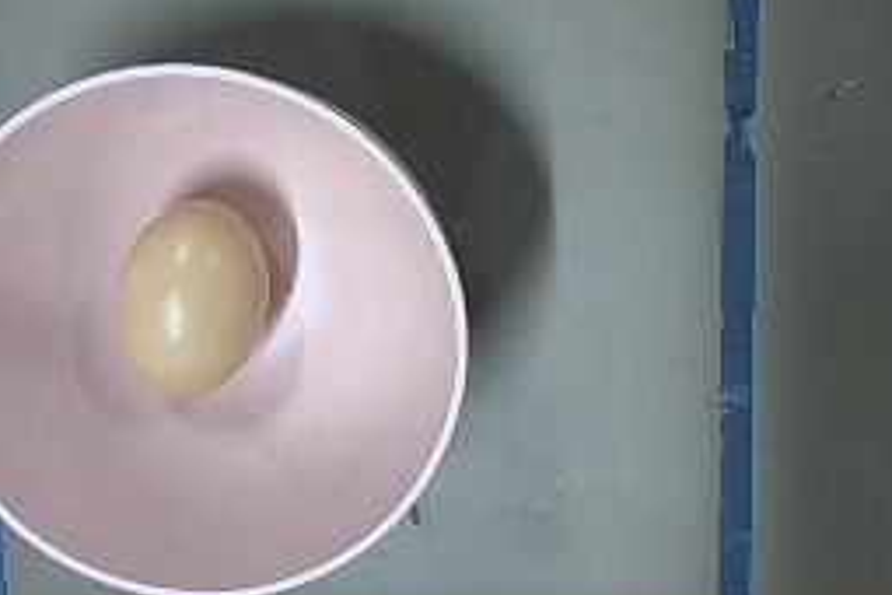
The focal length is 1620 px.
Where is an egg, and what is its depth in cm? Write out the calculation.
Position in the image: (197, 274)
Edges: (194, 201), (194, 397)
Apparent size = 397 - 201 = 196 px
Real size ≈ 5.7 cm
Distance from the camera = focal length * real size / apparent size = 1620 * 5.7 / 196 = 47.1 cm
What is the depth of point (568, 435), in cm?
51.1
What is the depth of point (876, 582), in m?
0.52
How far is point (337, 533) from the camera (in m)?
0.45
